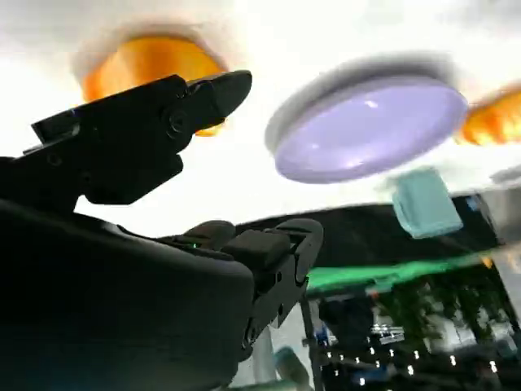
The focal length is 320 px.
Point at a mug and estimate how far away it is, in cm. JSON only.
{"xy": [423, 204], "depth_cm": 51.4}
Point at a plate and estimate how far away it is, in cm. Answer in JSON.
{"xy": [365, 131], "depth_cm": 36.0}
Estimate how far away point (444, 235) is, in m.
1.032
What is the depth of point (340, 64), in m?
0.251
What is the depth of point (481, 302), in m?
3.388
